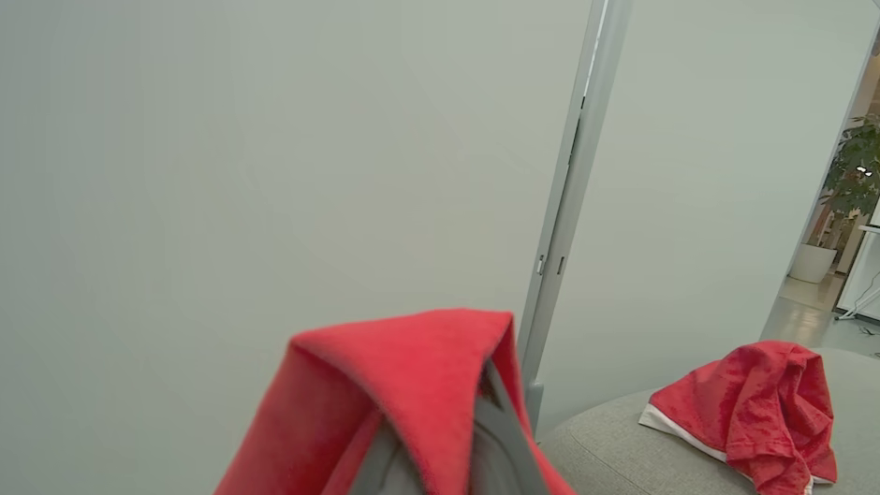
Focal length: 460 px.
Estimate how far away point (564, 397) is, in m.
1.004
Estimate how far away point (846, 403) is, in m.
0.698
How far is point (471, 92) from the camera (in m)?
0.628
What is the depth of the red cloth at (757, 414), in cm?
49.4
